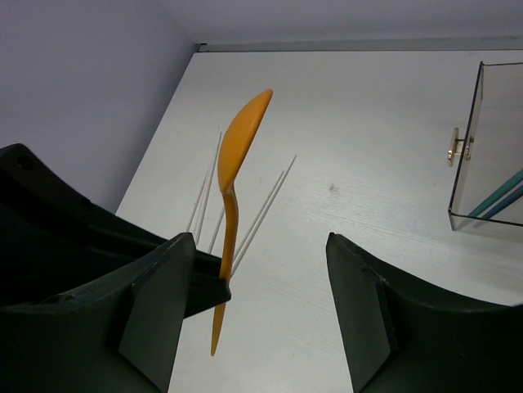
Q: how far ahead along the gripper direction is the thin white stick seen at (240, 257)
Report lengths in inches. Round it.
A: 8 inches
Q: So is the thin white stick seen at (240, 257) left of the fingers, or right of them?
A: left
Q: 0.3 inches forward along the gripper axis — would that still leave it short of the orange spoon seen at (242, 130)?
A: yes
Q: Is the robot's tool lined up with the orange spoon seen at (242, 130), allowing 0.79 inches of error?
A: no
